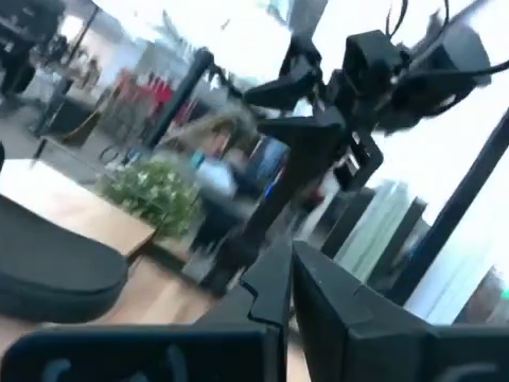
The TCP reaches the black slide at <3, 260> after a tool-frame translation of 164 mm to the left, 52 mm down and 81 mm forward.
